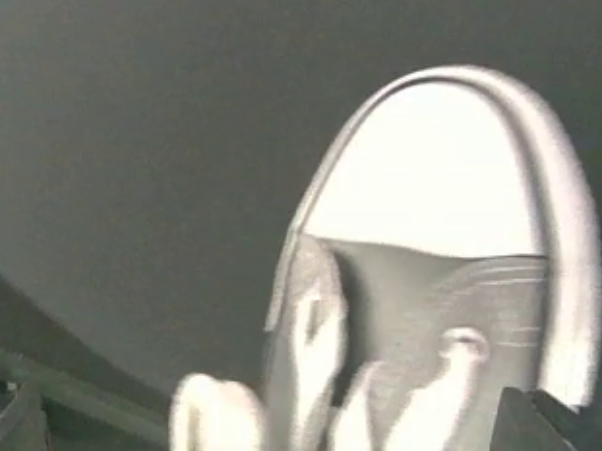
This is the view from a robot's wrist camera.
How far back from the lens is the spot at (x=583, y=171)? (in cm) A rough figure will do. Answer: 22 cm
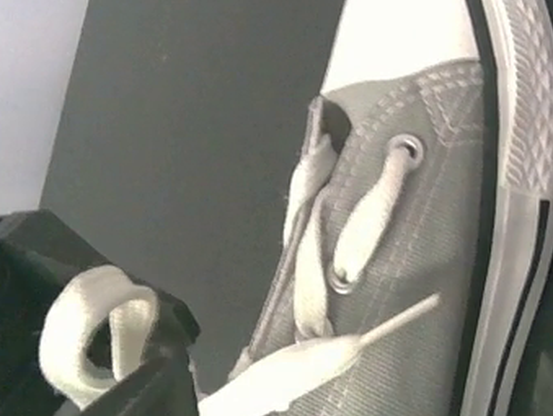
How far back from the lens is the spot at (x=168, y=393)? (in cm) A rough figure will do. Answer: 9 cm
